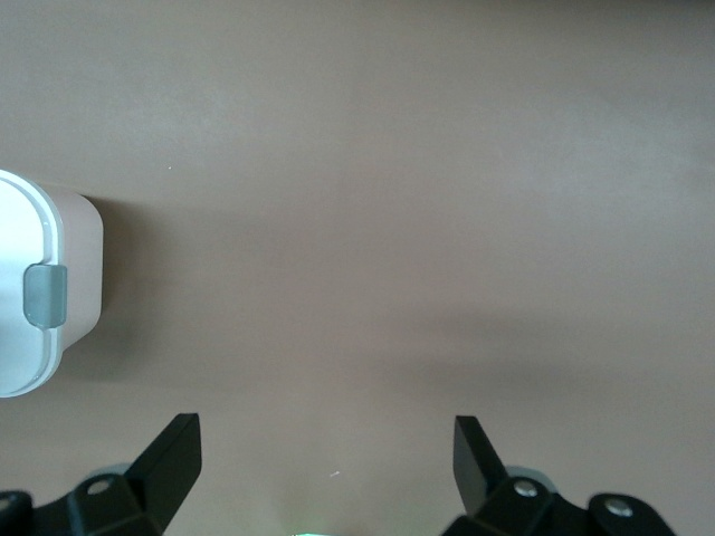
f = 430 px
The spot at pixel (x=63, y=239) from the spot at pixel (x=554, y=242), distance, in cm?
Somewhere around 59.5 cm.
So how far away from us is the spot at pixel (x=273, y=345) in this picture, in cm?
Its depth is about 60.7 cm.
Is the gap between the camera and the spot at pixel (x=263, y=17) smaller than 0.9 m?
Yes
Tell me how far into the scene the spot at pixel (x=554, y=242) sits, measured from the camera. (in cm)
Close to 60.4 cm.
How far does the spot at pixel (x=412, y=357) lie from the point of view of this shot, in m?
Approximately 0.621 m.
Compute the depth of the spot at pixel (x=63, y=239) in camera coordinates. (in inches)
Around 16.7 in.
